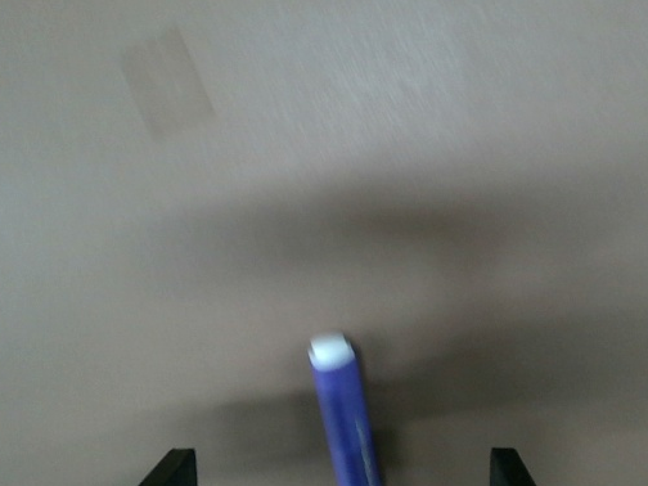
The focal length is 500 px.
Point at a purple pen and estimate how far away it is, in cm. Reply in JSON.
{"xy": [352, 453], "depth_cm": 17.8}
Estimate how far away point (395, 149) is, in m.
0.160
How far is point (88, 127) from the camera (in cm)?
16.4
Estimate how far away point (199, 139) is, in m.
0.163
